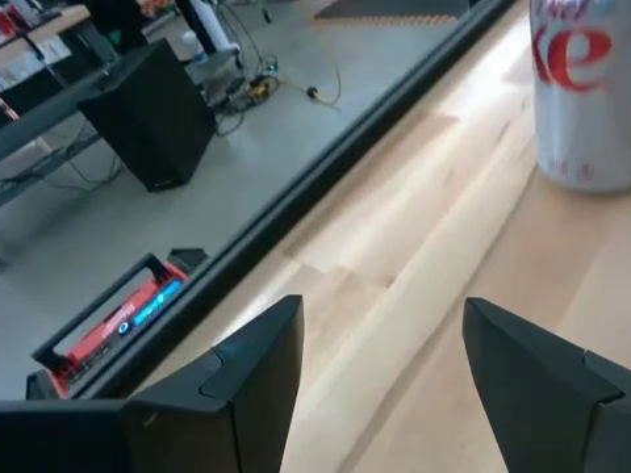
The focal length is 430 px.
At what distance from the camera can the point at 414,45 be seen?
8.465 ft

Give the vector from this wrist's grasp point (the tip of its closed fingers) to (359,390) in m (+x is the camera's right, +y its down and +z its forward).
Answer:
(0.004, 0.056, 0.099)

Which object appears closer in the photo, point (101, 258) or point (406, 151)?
point (406, 151)

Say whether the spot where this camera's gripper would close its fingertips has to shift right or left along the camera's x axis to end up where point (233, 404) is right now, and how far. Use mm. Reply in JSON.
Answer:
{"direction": "left", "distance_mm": 29}

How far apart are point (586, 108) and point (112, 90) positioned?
2150 mm

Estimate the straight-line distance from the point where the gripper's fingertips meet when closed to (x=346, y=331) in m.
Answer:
0.131

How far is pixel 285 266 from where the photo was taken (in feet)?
0.951

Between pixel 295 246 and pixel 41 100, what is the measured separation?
8.943ft

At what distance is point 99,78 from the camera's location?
2201mm

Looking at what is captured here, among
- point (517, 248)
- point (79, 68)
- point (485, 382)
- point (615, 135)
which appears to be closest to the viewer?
point (485, 382)

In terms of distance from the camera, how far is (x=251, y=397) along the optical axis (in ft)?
0.215

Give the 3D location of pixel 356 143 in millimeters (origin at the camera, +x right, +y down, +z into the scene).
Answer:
(34, -74, 343)

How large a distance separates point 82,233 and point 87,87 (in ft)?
2.545

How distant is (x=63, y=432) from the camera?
0.120ft

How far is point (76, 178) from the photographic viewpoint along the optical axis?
9.723ft

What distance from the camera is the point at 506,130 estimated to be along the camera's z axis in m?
0.299

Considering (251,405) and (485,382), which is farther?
(485,382)

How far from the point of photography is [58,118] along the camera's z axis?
221.9 centimetres

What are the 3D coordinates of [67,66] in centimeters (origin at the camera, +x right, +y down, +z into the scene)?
(-133.9, -92.3, 239.9)

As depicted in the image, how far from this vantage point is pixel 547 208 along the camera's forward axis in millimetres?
238

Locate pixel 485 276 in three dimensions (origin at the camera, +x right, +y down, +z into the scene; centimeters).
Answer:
(9.2, 2.2, 22.3)

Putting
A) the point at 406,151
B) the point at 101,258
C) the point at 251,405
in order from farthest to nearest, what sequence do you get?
the point at 101,258 → the point at 406,151 → the point at 251,405

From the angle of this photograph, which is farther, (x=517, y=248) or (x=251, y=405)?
(x=517, y=248)

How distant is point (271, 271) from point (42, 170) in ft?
9.181

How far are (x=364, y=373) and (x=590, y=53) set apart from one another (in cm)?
18.0

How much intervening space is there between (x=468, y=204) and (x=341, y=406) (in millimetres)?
146

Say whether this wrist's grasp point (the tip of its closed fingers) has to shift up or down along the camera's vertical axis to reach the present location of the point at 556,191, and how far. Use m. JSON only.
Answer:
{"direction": "up", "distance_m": 0.047}
